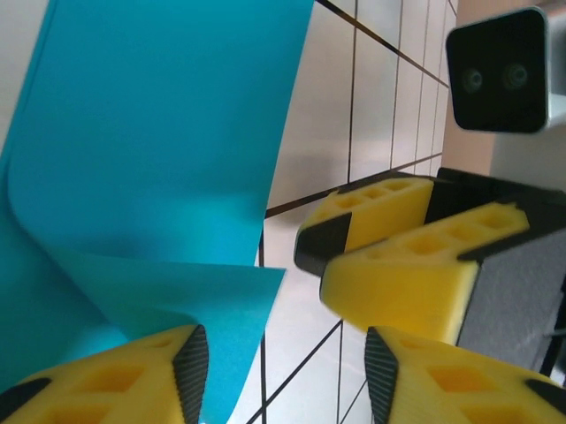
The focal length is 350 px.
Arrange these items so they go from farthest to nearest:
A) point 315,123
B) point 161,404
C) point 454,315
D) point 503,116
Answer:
point 315,123, point 503,116, point 454,315, point 161,404

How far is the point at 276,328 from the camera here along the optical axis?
0.179 meters

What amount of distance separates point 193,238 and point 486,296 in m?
0.091

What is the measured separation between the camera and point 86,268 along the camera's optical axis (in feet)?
0.277

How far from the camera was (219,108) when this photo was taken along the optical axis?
123 millimetres

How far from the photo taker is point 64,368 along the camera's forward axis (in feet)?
0.225

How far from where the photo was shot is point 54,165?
0.080 metres

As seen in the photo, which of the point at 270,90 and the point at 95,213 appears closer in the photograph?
the point at 95,213

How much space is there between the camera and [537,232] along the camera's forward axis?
3.73 inches

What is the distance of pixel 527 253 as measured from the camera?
9.2cm

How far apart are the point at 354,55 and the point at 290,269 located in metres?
0.138

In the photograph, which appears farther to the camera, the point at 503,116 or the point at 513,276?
the point at 503,116

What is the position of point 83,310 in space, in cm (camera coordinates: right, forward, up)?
(-5.2, 9.1, -2.5)

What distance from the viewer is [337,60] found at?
19.7cm

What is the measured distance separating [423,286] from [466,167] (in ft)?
1.926

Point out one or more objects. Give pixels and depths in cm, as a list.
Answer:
- sheet (159, 141): 10.4 cm

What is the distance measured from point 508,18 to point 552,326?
0.102 metres

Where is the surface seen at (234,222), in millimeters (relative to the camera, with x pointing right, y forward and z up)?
(-18, 138, -3)
